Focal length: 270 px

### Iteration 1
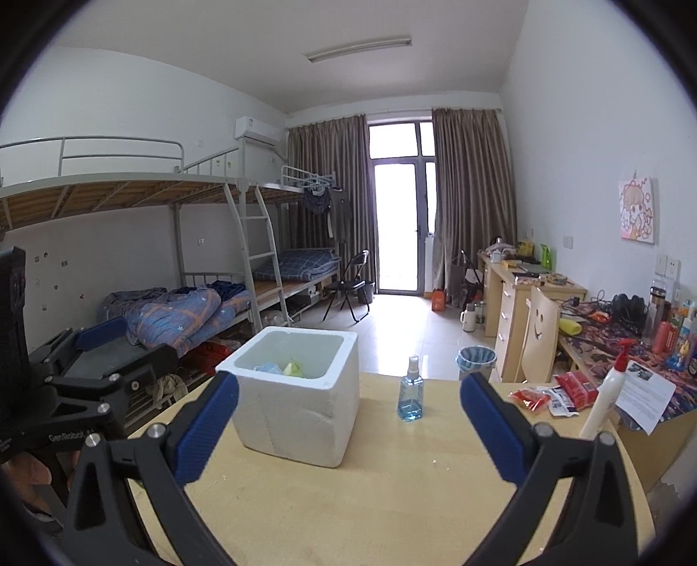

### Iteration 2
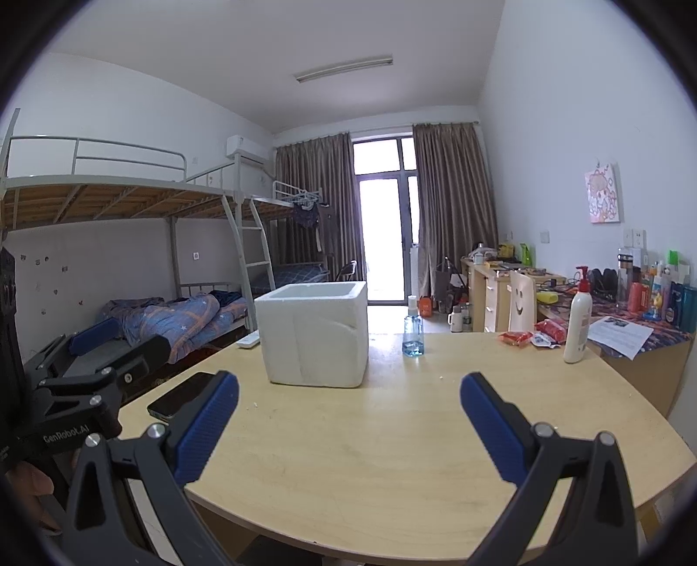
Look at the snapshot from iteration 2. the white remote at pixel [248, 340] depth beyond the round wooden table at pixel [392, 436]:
1.2 feet.
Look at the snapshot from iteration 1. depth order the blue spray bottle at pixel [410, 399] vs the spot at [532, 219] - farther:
The spot at [532, 219].
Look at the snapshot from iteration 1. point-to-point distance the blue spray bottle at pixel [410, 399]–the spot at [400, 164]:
12.3 feet.
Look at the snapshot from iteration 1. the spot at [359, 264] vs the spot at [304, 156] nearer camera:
The spot at [359, 264].
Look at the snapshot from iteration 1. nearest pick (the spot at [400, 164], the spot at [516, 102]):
The spot at [516, 102].
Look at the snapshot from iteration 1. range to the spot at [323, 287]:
11.6 feet.
